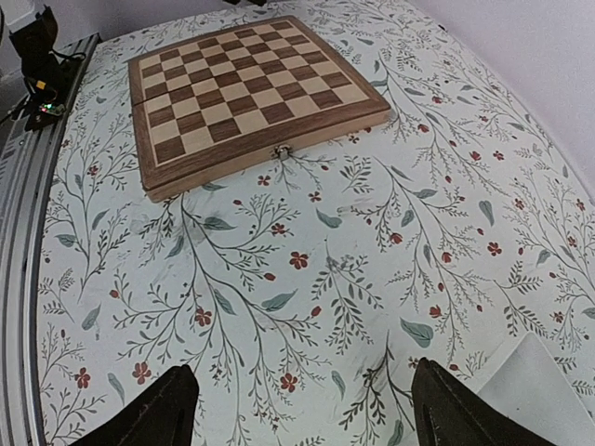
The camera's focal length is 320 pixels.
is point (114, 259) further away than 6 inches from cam yep
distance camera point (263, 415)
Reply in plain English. 8.2 inches.
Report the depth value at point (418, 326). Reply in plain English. Close to 9.6 inches.
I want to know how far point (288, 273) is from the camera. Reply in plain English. Point (288, 273) sits about 10.6 inches away.
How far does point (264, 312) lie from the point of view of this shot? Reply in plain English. 9.9 inches from the camera.
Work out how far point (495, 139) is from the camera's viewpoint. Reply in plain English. Roughly 14.2 inches from the viewpoint.
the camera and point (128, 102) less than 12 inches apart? nope
